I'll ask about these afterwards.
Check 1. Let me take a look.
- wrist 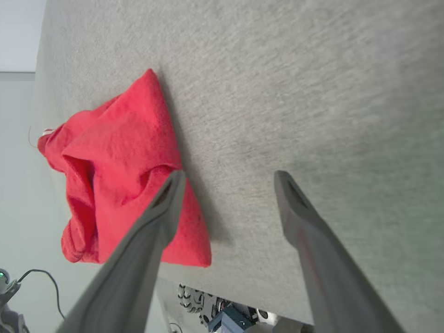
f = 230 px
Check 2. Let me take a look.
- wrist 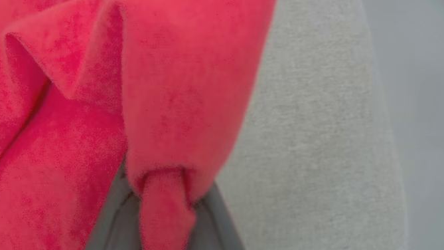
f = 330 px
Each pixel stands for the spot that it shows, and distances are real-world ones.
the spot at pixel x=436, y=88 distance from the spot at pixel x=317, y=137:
705 millimetres
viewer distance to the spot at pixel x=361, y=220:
257 millimetres
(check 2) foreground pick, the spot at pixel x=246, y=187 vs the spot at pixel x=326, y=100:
the spot at pixel x=246, y=187
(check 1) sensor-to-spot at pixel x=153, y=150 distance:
159 millimetres
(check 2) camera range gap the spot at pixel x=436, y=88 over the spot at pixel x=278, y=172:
584 millimetres
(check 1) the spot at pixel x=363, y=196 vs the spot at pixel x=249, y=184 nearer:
the spot at pixel x=363, y=196
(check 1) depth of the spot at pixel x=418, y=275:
94 millimetres
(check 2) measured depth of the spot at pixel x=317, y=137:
254 millimetres
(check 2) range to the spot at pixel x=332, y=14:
282 millimetres
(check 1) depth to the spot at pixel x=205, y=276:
202 millimetres
